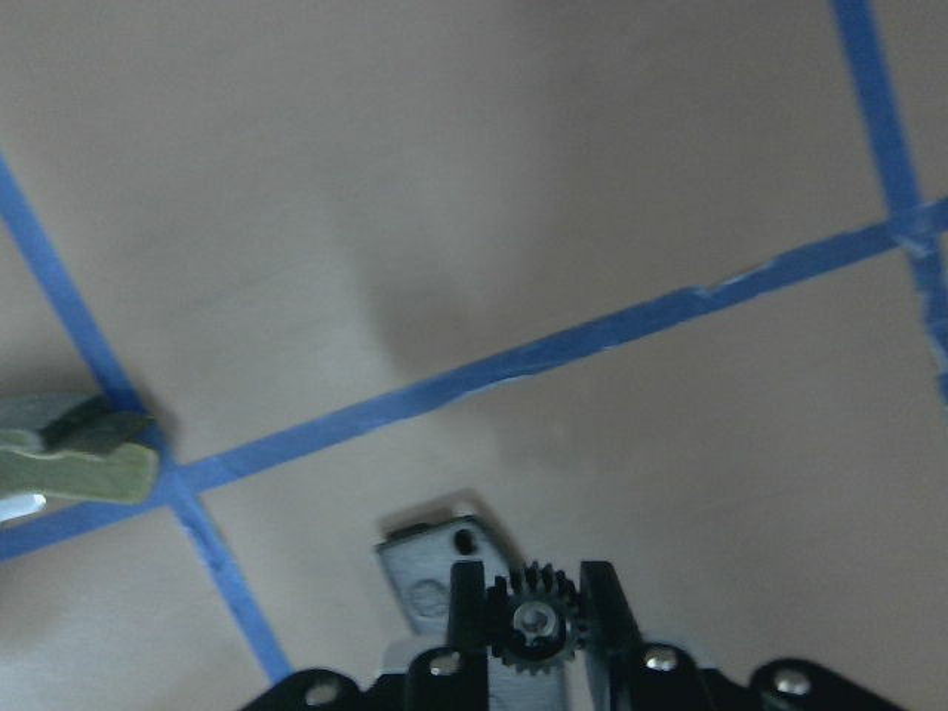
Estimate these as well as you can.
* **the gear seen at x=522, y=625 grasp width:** 0.7 inches
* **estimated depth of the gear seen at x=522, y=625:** 5.0 inches
